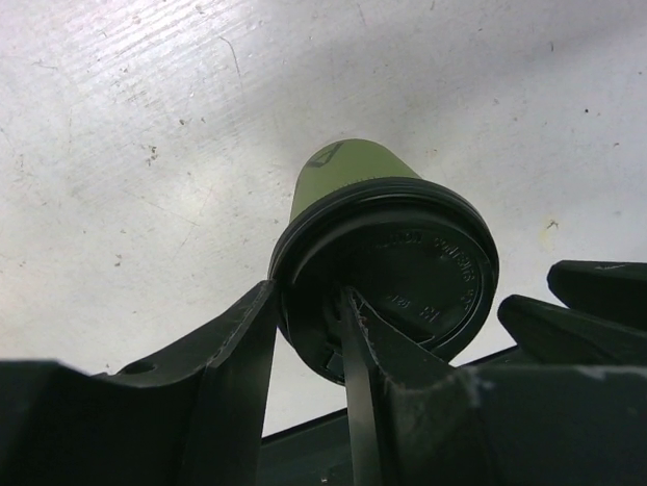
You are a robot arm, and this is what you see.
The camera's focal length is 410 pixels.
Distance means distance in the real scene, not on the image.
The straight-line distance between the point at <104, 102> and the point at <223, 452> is 0.205 m.
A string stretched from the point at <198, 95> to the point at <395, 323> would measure 0.158 m.
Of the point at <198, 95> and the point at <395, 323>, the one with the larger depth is the point at <198, 95>.
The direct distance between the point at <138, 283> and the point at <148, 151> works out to 0.095 m.
